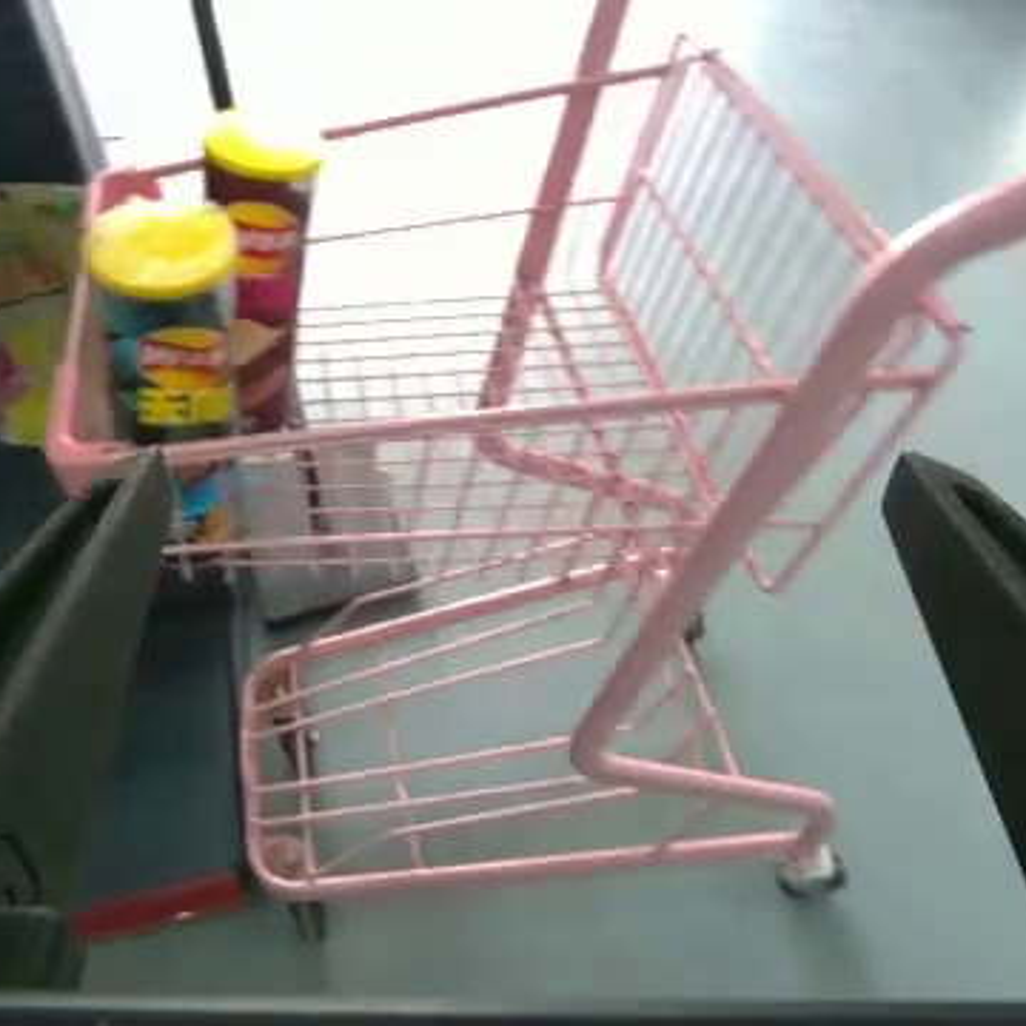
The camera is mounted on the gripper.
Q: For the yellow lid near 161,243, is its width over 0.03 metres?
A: yes
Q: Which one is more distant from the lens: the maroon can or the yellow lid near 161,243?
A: the maroon can
